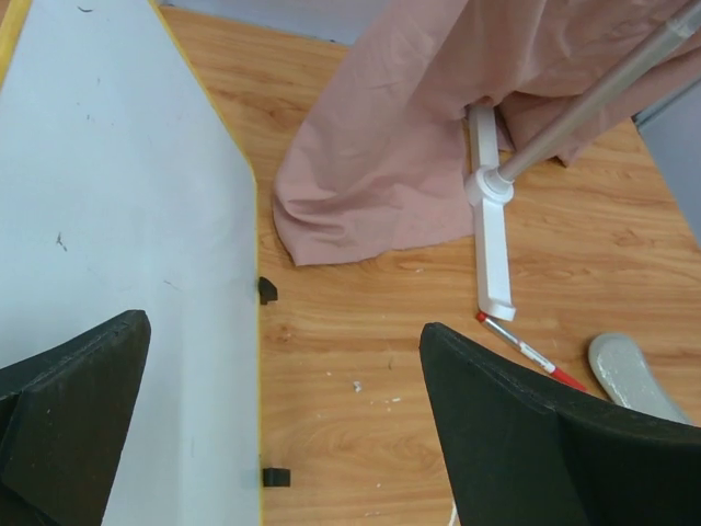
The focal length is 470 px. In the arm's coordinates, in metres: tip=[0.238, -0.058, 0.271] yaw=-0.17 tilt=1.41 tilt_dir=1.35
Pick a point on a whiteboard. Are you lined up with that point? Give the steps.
Whiteboard: pixel (106, 224)
Going straight down, the gripper lands at: (204, 426)
Offset right in the image ≈ -0.069 m
Offset up in the image ≈ 0.071 m
Image right, in the arm's axes = (cos(yaw), sin(yaw)) = (cos(-0.17), sin(-0.17)) = (0.986, -0.169)
Image up, in the arm's axes = (-sin(yaw), cos(yaw)) = (0.169, 0.986)
Move = offset right * image right + offset up * image up = -0.069 * (0.986, -0.169) + 0.071 * (0.169, 0.986) = (-0.056, 0.082) m
New position = tip + move = (0.238, -0.058) + (-0.056, 0.082) = (0.182, 0.024) m
Length of the move = sqrt((-0.056)^2 + 0.082^2) = 0.099 m
Lined up (within 0.02 m)? 0.099 >= 0.02, so no
